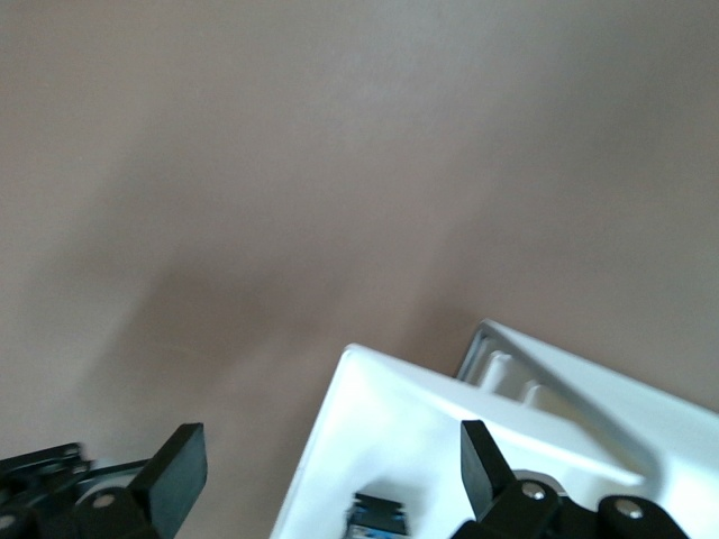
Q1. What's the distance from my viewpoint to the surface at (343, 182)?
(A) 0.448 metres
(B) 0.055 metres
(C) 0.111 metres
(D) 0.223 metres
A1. A

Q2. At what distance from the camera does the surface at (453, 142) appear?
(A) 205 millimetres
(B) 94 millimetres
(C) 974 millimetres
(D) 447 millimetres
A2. D

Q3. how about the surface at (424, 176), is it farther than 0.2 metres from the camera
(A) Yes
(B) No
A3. A

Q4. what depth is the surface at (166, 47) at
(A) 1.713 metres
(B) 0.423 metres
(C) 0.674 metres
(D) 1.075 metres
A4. B

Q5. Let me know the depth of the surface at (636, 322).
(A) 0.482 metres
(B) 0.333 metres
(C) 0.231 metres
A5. A

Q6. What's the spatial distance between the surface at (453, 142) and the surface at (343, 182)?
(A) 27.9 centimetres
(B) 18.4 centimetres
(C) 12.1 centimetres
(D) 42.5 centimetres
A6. C

